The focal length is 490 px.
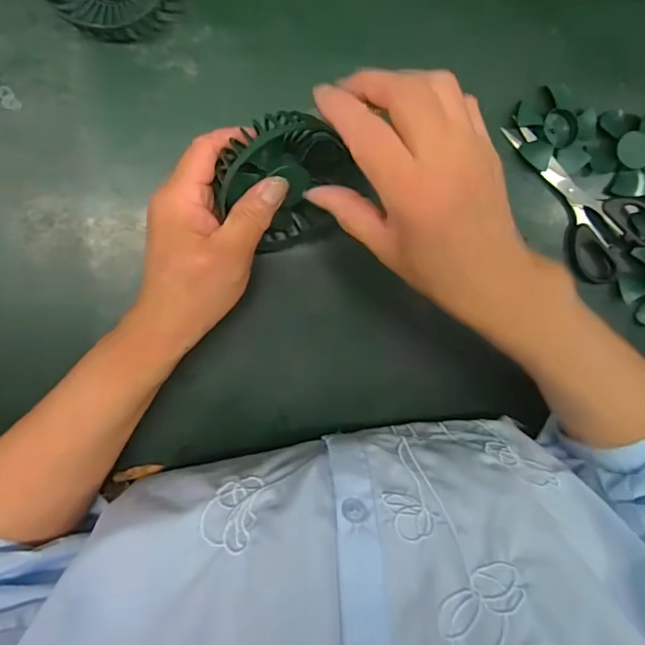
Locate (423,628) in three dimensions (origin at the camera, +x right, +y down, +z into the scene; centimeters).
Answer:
(4.6, 13.2, 23.9)

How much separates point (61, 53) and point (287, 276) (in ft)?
0.750

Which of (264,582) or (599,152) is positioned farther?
(599,152)

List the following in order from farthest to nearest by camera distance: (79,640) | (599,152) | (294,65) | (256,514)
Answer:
1. (599,152)
2. (294,65)
3. (256,514)
4. (79,640)

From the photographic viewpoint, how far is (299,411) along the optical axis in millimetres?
397

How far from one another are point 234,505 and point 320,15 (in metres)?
0.332

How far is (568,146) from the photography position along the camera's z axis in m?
0.377

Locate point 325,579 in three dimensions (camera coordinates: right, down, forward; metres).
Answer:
(0.003, 0.117, 0.251)

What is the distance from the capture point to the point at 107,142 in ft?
1.113

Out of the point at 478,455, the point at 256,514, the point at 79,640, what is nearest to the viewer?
the point at 79,640

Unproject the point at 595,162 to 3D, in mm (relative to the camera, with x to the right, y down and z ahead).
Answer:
(229, -135, 380)

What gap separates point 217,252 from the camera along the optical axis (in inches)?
10.86

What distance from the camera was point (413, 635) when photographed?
23.7 centimetres

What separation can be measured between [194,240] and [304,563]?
0.171 meters

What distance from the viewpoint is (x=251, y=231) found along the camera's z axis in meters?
0.284

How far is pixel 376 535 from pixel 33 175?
0.320 metres

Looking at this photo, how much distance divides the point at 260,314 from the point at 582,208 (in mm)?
278

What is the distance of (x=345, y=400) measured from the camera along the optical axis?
39.5 cm

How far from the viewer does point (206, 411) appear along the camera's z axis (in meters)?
0.392

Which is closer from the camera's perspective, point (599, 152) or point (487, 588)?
point (487, 588)

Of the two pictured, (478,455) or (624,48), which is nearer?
(478,455)

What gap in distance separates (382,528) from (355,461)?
0.042 metres

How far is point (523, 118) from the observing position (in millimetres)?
360
